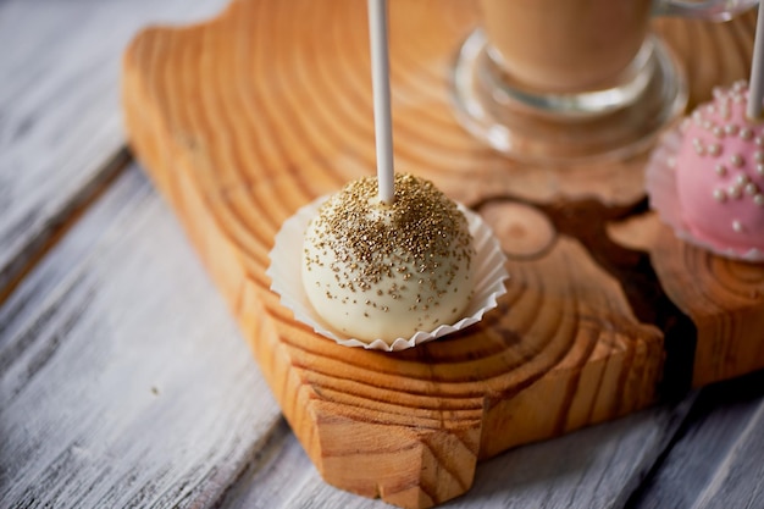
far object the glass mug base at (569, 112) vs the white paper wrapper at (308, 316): glass mug base
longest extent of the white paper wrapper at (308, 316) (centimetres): 6.0
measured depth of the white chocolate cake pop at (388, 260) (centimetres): 37.5
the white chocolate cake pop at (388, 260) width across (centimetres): 4.1
